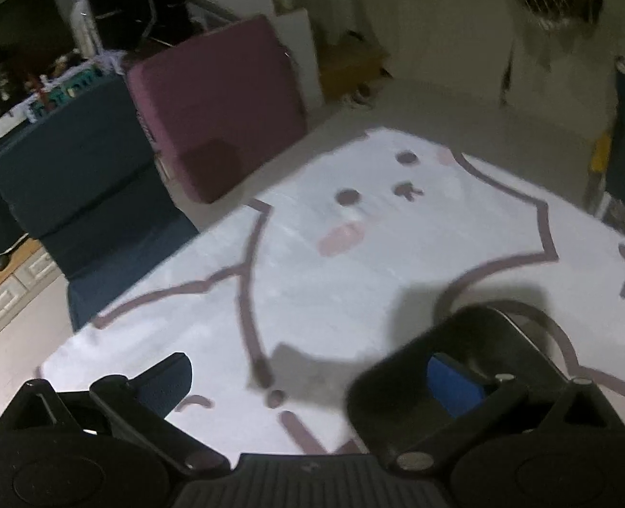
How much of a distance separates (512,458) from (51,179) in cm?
89.9

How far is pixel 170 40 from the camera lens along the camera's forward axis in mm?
1358

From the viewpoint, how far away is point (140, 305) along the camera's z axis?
28.1cm

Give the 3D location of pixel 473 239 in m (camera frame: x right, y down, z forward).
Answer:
(0.130, -0.013, 0.269)

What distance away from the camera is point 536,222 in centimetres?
26.8

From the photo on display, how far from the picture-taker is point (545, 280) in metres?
0.229

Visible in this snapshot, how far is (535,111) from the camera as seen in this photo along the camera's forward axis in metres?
1.765

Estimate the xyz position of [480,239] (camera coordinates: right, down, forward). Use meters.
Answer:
(0.135, -0.013, 0.267)

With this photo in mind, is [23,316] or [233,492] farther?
[23,316]

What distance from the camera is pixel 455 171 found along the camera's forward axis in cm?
32.9

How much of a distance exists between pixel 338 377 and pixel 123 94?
0.772 m

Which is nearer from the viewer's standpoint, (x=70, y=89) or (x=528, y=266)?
(x=528, y=266)

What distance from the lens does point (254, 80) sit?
1622 millimetres

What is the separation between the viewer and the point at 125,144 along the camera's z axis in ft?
2.430

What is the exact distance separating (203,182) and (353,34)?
6.127ft

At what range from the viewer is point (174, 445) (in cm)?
6.3

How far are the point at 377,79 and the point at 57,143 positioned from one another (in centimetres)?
237.4

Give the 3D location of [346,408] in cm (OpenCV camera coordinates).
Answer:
(2.0, 8.9, 19.4)

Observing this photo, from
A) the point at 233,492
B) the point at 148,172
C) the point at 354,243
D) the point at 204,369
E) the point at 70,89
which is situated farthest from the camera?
the point at 70,89

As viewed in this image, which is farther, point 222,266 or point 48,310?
point 48,310

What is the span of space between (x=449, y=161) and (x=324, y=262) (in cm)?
17.9

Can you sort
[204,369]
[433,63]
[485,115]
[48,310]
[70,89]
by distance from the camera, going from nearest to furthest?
[204,369]
[70,89]
[48,310]
[485,115]
[433,63]

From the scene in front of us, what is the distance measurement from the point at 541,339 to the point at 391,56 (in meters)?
2.715
